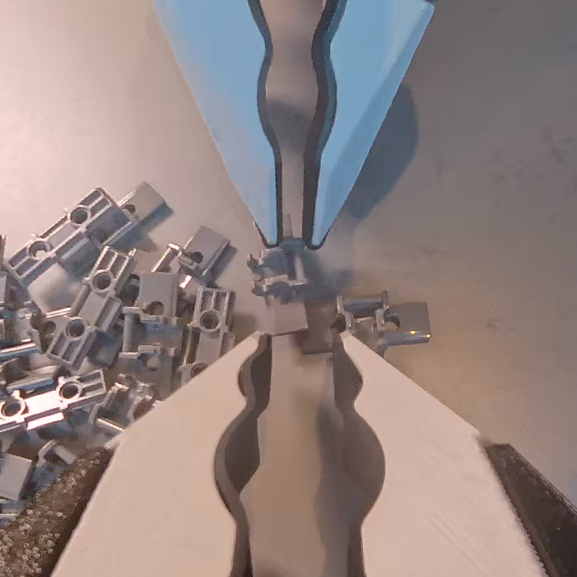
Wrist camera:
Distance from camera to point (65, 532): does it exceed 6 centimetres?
Yes.
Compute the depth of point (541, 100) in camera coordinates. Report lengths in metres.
0.195 metres.
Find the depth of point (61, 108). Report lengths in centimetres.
21.5 centimetres.
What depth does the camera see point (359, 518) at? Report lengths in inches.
5.6 inches.
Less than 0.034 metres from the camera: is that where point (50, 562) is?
No.
